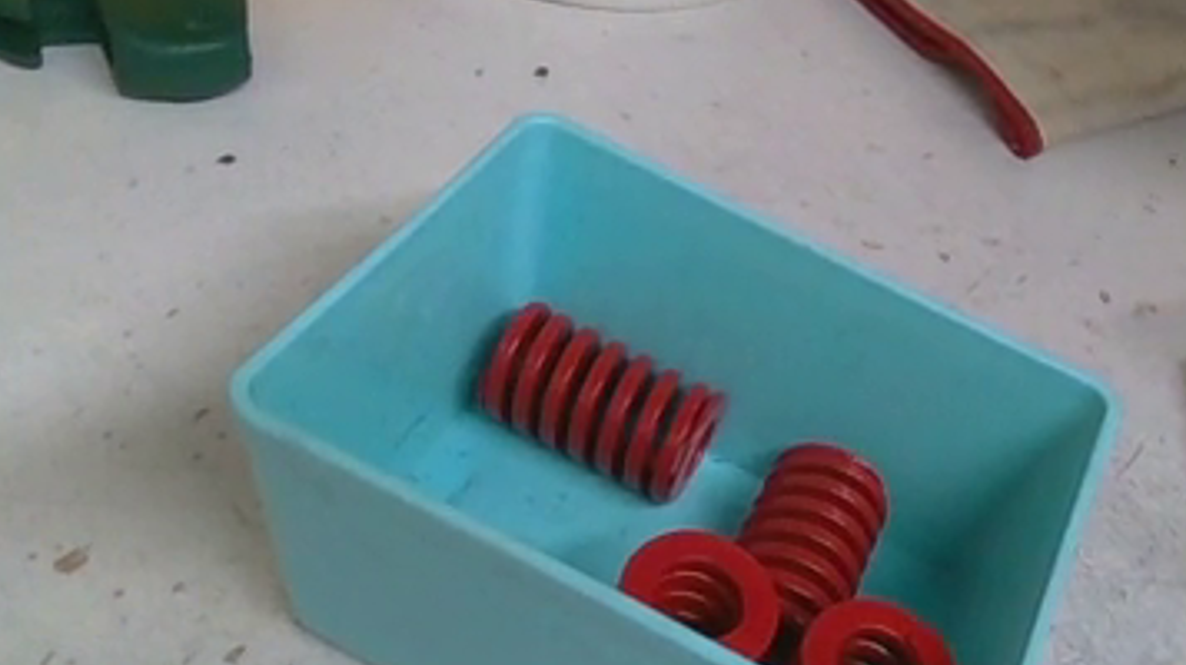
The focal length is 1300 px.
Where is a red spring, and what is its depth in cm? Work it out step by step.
Location: (563, 387)
Edges: (496, 350), (701, 453)
Apparent size = √((701 - 496)² + (453 - 350)²) = 229 px
Real size ≈ 5.2 cm
Depth = focal length · real size / apparent size = 1300 · 5.2 / 229 = 29.5 cm
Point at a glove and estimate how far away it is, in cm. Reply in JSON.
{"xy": [1114, 8], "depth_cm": 50.7}
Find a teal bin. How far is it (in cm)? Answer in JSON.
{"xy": [450, 553], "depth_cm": 21.8}
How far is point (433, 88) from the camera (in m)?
0.396
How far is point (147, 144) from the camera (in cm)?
34.9
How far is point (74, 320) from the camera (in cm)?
30.5
